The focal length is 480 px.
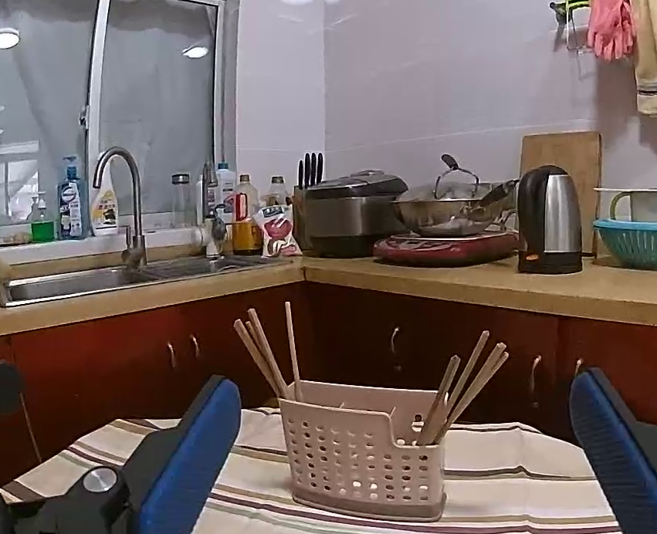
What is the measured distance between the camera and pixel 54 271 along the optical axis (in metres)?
1.33

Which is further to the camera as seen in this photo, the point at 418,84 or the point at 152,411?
the point at 418,84

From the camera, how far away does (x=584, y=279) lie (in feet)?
2.75

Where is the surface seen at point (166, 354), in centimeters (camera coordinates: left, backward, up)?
(37.7, -103.7, -19.9)

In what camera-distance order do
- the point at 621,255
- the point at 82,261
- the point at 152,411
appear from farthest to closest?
the point at 82,261 > the point at 152,411 > the point at 621,255

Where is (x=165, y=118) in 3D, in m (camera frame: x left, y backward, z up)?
(0.656, -1.730, 0.571)

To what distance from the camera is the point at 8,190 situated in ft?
4.44

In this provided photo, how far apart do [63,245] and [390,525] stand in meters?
1.32

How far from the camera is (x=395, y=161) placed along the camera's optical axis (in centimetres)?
173.8

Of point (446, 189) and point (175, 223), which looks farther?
point (175, 223)

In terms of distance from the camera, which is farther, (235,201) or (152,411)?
(235,201)

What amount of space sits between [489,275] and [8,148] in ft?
5.18

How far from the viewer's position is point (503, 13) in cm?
130.3

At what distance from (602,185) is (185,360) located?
1.19 m

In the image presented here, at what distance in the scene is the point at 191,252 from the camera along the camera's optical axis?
1634 mm

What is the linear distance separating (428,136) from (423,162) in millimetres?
97

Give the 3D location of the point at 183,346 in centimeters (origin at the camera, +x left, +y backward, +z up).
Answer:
(34.2, -106.4, -18.3)

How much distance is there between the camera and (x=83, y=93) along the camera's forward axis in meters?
1.49

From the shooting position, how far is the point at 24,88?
4.434 ft

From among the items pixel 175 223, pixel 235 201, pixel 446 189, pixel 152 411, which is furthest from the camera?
pixel 175 223

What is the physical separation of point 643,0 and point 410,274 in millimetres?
953

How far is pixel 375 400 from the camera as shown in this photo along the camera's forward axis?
1.752ft

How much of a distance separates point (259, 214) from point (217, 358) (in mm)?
592
